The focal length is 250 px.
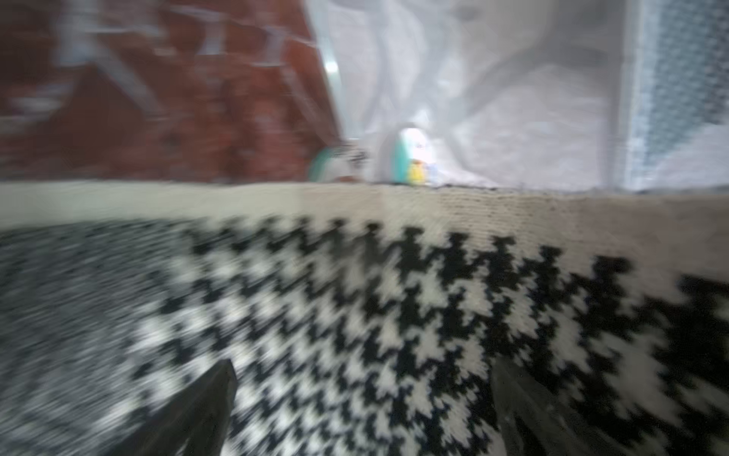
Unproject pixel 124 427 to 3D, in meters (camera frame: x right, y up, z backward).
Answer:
(-0.095, -0.075, -0.102)

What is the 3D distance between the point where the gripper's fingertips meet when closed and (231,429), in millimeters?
75

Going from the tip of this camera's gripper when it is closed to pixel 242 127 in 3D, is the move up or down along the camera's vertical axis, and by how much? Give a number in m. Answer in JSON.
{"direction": "up", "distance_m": 0.115}

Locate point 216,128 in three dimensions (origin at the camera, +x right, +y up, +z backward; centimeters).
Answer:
(-9.4, 6.0, -16.5)

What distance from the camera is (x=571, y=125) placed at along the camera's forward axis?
0.239 m

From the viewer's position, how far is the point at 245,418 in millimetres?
119

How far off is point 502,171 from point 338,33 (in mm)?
250

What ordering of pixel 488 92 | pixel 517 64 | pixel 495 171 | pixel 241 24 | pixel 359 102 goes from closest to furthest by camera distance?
pixel 241 24 < pixel 517 64 < pixel 488 92 < pixel 495 171 < pixel 359 102

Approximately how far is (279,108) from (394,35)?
6.77 inches

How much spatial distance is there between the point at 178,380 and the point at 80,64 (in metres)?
0.141

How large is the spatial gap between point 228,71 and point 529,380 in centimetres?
22.0

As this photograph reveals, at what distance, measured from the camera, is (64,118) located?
0.370 feet

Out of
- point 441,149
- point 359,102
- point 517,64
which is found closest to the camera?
point 517,64

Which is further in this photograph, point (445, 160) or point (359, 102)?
point (359, 102)

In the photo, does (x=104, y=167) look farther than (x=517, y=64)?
No

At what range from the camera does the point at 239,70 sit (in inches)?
6.96

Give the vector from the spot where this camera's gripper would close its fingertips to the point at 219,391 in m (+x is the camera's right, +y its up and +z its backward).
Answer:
(-0.048, -0.001, 0.010)

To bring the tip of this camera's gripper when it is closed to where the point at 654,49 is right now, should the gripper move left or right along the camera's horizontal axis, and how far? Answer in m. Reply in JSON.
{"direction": "right", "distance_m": 0.138}

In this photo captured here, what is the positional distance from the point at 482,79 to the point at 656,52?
0.154 m

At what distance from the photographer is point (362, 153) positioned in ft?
0.629

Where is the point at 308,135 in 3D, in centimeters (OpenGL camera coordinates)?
(-4.8, 7.6, -22.7)

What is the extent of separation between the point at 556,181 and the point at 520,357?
0.832ft

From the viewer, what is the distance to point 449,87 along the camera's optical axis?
0.278m

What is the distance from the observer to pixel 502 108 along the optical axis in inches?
10.30

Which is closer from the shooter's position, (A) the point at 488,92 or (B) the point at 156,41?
(B) the point at 156,41

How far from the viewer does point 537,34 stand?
0.224m

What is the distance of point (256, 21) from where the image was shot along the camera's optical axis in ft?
0.616
